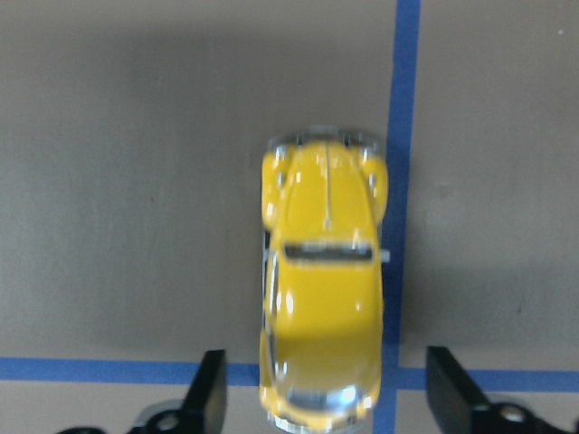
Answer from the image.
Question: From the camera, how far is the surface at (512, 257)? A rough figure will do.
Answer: 18 centimetres

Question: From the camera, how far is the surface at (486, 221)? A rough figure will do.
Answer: 18 centimetres

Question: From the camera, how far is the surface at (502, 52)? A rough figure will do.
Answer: 18 centimetres

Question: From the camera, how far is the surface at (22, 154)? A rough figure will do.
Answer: 17 centimetres

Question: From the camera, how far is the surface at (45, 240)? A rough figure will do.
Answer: 17 centimetres

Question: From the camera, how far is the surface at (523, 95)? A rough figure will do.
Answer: 18 centimetres

